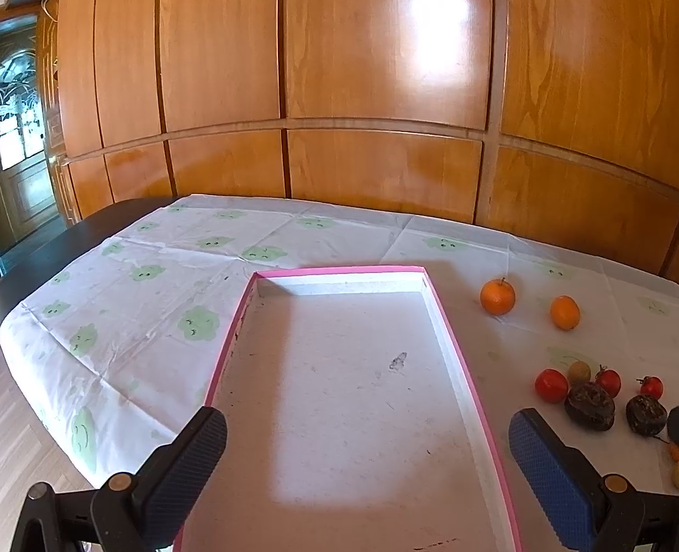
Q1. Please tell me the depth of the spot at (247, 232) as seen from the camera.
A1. 54.0 cm.

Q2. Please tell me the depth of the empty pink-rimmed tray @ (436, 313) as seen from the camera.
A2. 30.4 cm.

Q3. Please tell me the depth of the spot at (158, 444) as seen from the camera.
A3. 21.3 cm.

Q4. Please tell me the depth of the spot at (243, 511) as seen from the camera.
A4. 17.0 cm.

